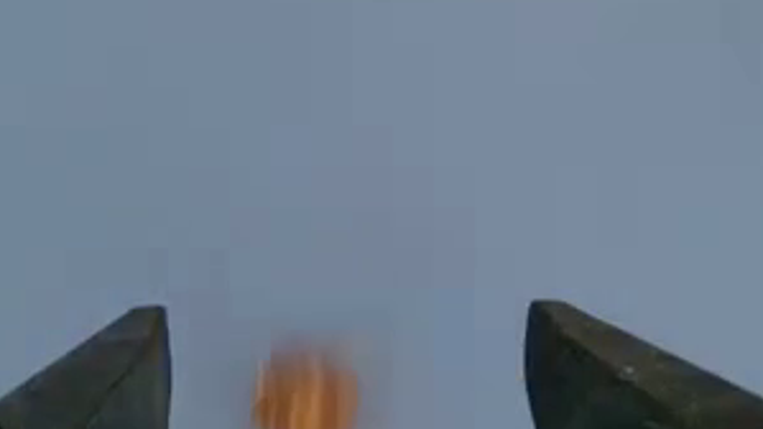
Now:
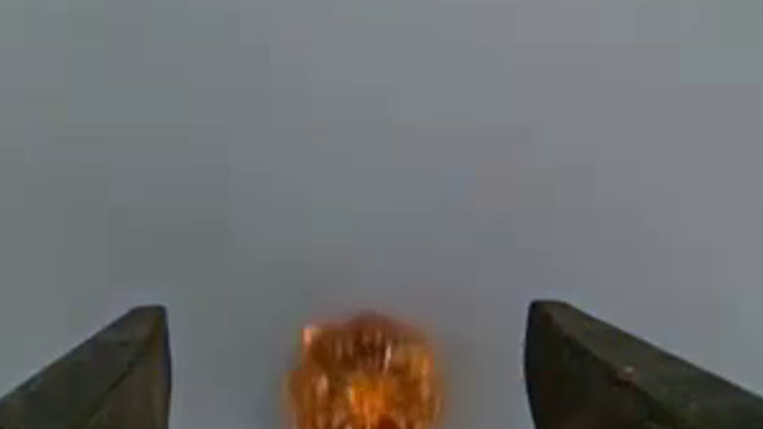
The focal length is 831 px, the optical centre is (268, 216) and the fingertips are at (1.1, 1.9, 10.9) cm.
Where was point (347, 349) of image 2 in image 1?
[294, 377]
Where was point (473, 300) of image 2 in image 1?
[401, 329]
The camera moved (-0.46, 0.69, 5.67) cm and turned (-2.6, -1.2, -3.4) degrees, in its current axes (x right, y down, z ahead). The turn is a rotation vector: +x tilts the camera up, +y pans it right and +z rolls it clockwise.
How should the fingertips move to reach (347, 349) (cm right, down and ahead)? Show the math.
Match in image 1: (294, 377)
Lens distortion: small
Without the rotation = (294, 377) rotated by (2.6, 1.2, 3.4) degrees = (303, 340)
Parallax in x = 303 - 347 = -44 px
Pixels from centre = 303 - 268 = 35 px
Depth = (focal length * move right - pixels from centre * move ahead) / parallax = (831 * (-0.46) - 35 * 5.67) / (-44) = (-382.26 - 198.45) / (-44) = -580.71 / (-44) = 13.2 cm
Right of the camera = (x - centre x) * depth / focal length = (347 - 268) * 13.2 / 831 = 1.3 cm
Down from the camera = (y - centre y) * depth / focal length = (349 - 216) * 13.2 / 831 = 2.1 cm
From the fingertips = (right, down, depth) - fingertips = (1.3, 2.1, 13.2) - (1.1, 1.9, 10.9) = (0.2, 0.2, 2.3) cm
If I closed now, would that point be between the fingertips? no
